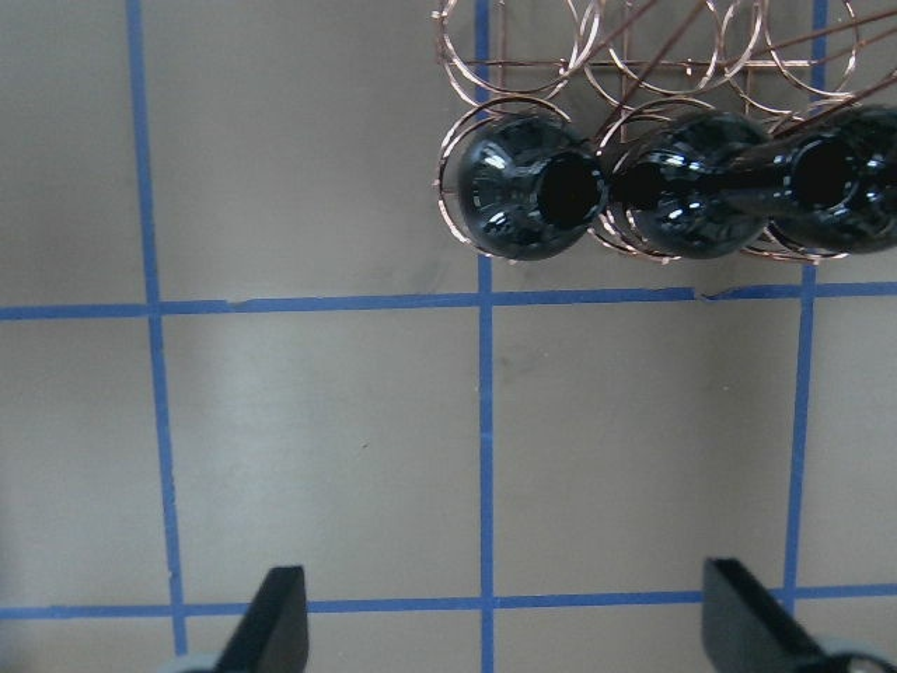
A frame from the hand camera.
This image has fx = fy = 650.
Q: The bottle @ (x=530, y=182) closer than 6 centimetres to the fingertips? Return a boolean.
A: false
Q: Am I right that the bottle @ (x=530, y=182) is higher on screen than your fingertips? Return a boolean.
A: true
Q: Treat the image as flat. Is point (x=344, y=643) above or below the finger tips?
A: below
